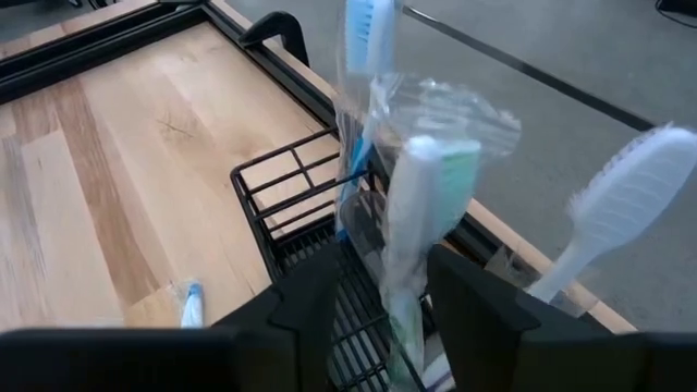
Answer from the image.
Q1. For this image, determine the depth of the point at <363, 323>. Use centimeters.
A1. 22.5 cm from the camera.

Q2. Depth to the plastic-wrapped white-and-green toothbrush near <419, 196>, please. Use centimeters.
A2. I'd estimate 9.6 cm.

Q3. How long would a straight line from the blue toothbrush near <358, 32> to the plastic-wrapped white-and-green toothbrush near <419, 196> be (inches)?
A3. About 2.6 in, straight-line.

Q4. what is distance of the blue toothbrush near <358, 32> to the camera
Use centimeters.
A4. It's about 12.3 cm away.

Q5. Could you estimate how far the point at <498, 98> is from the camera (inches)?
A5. About 63.0 in from the camera.

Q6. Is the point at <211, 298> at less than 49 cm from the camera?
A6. Yes

